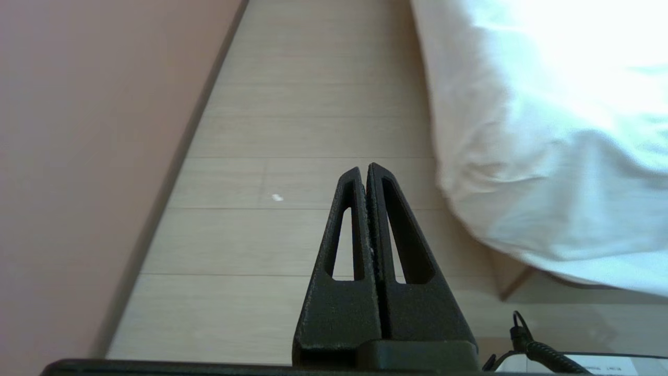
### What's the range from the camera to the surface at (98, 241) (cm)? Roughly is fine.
about 69 cm

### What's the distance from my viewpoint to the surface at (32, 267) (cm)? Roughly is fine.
about 55 cm

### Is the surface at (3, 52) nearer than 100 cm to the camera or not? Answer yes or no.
yes

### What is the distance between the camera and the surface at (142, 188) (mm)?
about 840 mm

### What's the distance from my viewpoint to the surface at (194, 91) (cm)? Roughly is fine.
about 112 cm

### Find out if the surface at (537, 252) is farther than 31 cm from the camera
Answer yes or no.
yes

